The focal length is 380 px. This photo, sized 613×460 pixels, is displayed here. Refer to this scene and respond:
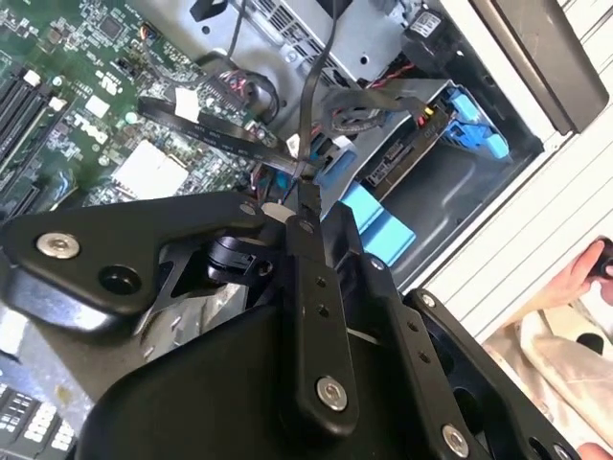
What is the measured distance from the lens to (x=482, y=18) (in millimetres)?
175

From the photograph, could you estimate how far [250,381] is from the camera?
67 mm

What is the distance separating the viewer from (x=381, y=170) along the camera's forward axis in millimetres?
213

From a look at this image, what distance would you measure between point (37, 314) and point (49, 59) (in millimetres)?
284

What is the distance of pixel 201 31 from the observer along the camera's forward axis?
0.293 meters

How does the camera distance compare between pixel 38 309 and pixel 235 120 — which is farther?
pixel 235 120

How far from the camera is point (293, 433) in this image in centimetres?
6.1

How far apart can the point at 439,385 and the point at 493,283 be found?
436mm

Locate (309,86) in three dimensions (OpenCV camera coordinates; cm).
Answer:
(0.2, -8.8, 23.4)

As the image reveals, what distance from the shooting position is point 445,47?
20.3 centimetres

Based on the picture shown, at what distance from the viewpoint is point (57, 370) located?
0.061 metres

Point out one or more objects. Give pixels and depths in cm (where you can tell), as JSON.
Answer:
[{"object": "thin black wire", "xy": [306, 135]}, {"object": "motherboard", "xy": [86, 96], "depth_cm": 28.2}, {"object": "disk", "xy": [401, 157], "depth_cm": 21.4}]

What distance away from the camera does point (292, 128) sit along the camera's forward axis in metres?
0.332

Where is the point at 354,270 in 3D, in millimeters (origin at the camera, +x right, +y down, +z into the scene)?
(16, 13, 122)

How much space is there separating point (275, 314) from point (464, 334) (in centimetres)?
6.0

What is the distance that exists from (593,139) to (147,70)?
452 millimetres

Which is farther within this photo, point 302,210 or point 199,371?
point 302,210

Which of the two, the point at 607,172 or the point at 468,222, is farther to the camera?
the point at 607,172
